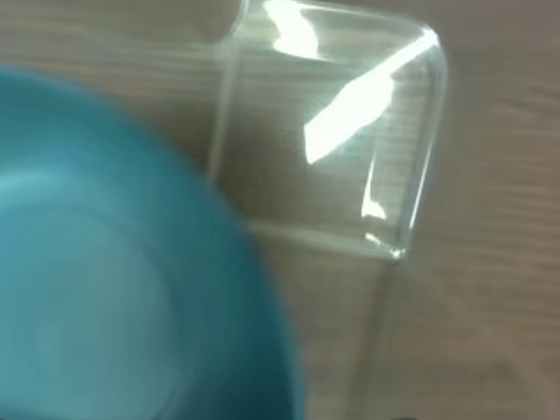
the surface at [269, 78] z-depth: 0.19 m
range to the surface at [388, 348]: 0.20 m
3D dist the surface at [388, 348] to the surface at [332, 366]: 0.02 m
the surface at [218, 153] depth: 0.19 m
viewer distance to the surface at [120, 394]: 0.18 m
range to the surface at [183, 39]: 0.19 m
